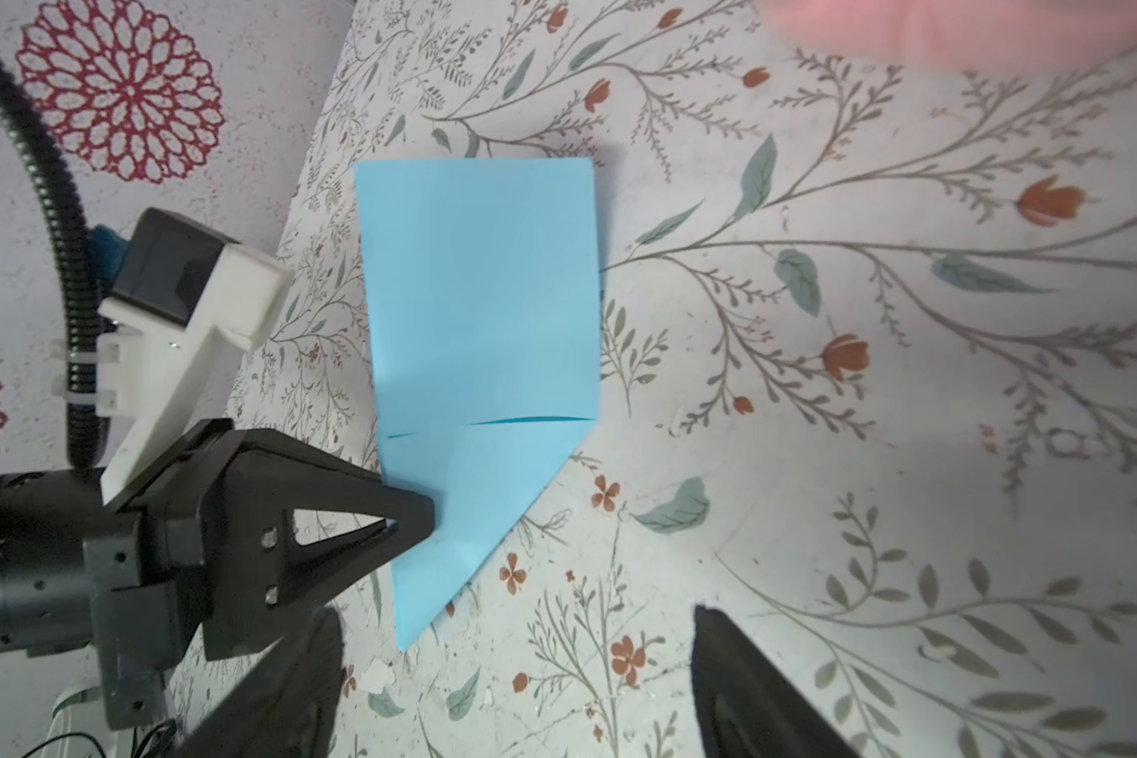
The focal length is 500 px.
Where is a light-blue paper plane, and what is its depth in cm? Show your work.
Position in the image: (478, 233)
Edges: (377, 406), (598, 388)
Span in the image = sqrt((598 - 377)^2 + (406 - 388)^2) = 222 px
Real span: about 8.9 cm
Distance = focal length * real span / span in the image = 500 * 8.9 / 222 = 20.0 cm
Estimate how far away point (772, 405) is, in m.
0.15
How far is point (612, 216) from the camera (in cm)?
21.6
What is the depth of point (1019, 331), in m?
0.12
